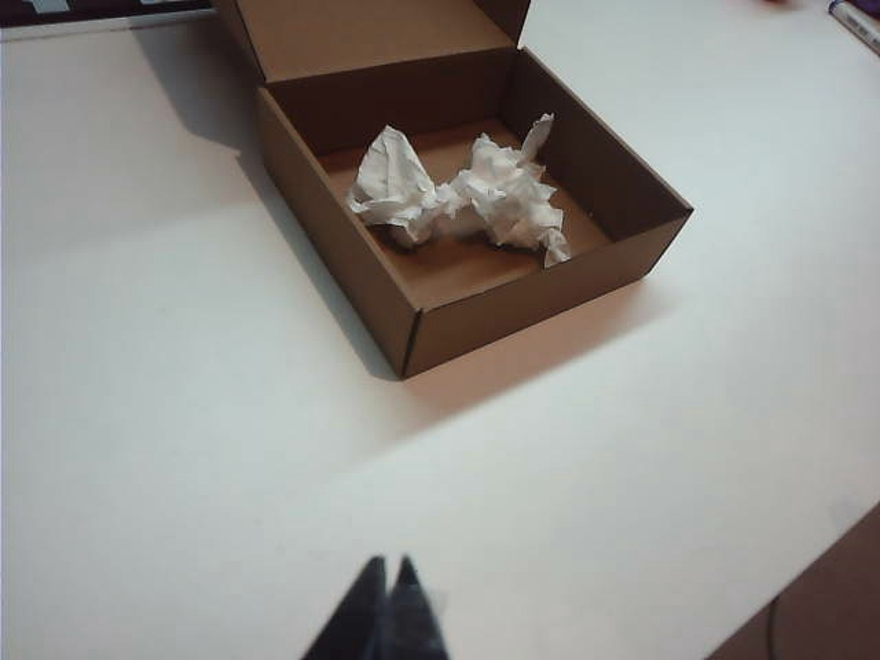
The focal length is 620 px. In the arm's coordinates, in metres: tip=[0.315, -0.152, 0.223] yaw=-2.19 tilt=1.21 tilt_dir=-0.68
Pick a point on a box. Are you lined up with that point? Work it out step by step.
Box: pixel (435, 69)
Going straight down, the gripper lands: below the picture
Gap right in the picture ≈ 0.010 m
Gap up in the picture ≈ 0.387 m
Picture right, in the arm's axes = (cos(yaw), sin(yaw)) = (cos(-2.19), sin(-2.19)) = (-0.580, -0.814)
Picture up, in the arm's axes = (-sin(yaw), cos(yaw)) = (0.814, -0.580)
Move = gap right × picture right + gap up × picture up = 0.010 × (-0.580, -0.814) + 0.387 × (0.814, -0.580) = (0.309, -0.233) m
New position = tip + move = (0.315, -0.152) + (0.309, -0.233) = (0.624, -0.385) m
Length of the move = √(0.309² + (-0.233)²) = 0.387 m
Lined up (within 0.02 m)? 0.387 ≥ 0.02, so no
